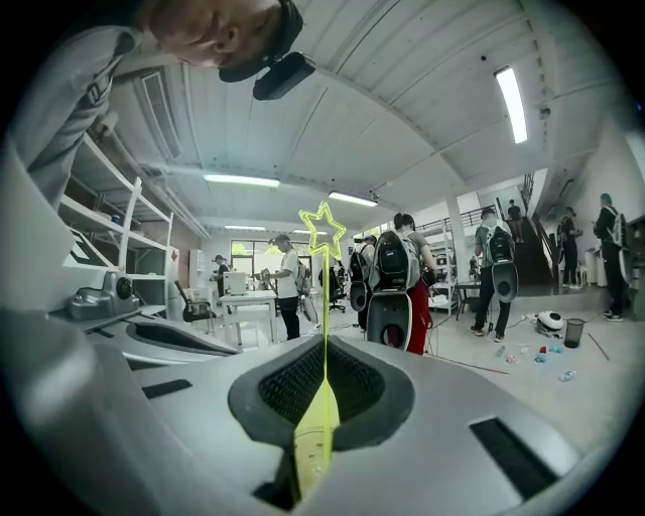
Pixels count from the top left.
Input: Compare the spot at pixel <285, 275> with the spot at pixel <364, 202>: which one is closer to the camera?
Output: The spot at pixel <285, 275>.
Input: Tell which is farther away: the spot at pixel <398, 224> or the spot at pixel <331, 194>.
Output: The spot at pixel <331, 194>.
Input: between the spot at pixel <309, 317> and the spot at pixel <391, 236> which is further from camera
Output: The spot at pixel <309, 317>.
